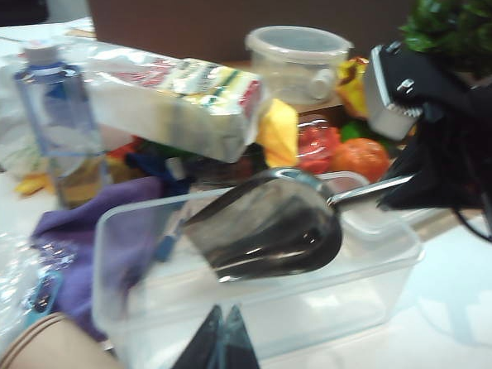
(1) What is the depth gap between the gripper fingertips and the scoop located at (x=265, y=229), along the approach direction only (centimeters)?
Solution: That'd be 23.2 centimeters.
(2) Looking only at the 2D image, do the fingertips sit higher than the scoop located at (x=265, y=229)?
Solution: No.
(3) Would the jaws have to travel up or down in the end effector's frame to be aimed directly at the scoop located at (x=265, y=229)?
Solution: Shift down.
